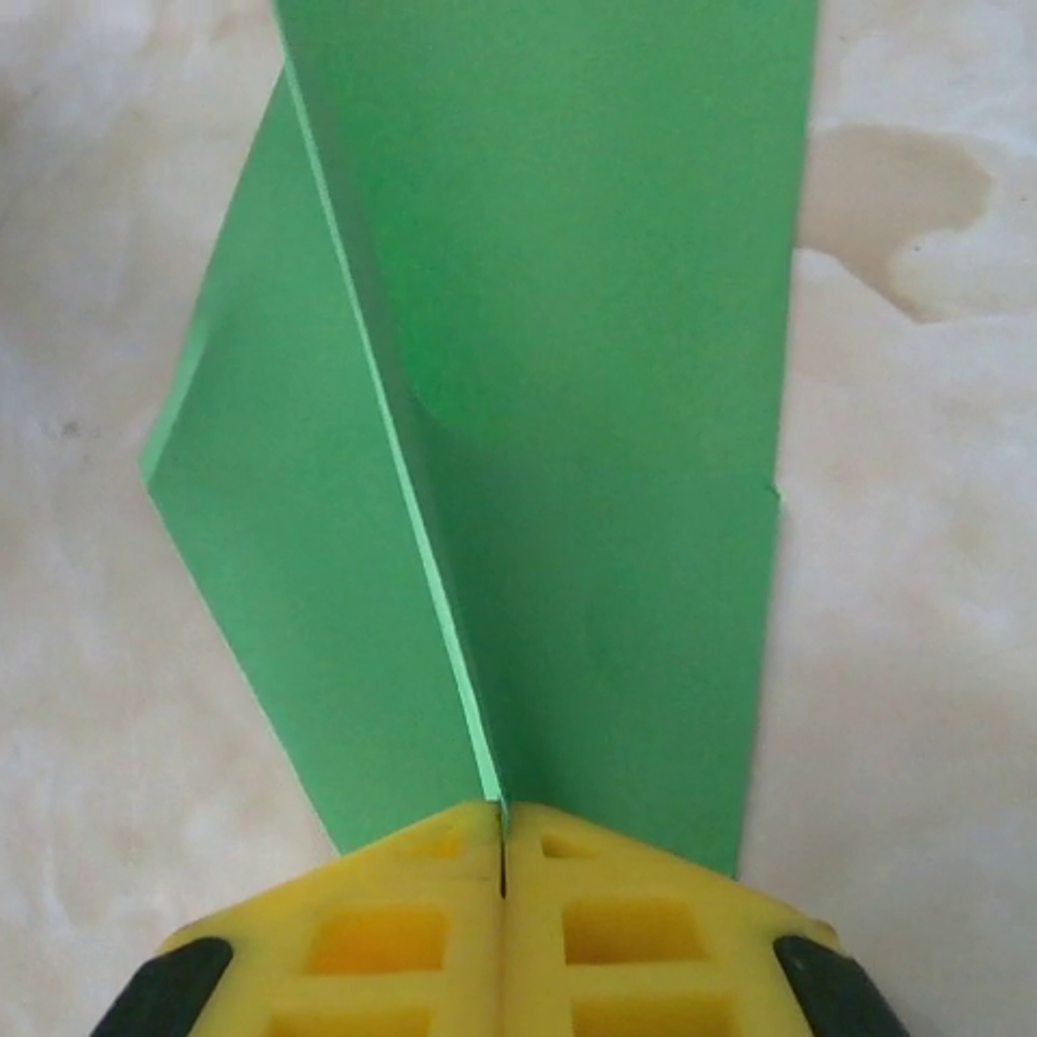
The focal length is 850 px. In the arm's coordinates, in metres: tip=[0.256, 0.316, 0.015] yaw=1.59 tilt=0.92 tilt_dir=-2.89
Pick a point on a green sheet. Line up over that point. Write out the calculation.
Green sheet: at (461, 454)
Going straight down, the gripper lands at: (512, 851)
Error right in the picture ~ -0.006 m
Error up in the picture ~ 0.052 m
Picture right, in the arm's axes = (cos(yaw), sin(yaw)) = (cos(1.59), sin(1.59)) = (-0.019, 1.000)
Picture up, in the arm's axes = (-sin(yaw), cos(yaw)) = (-1.000, -0.019)
Move = error right * picture right + error up * picture up = -0.006 * (-0.019, 1.000) + 0.052 * (-1.000, -0.019) = (-0.052, -0.007) m
Goal = tip + move = (0.256, 0.316) + (-0.052, -0.007) = (0.204, 0.309) m
Length of the move = sqrt((-0.052)**2 + (-0.007)**2) = 0.052 m
Lined up before moving (within 0.02 m)? 0.052 >= 0.02, so no
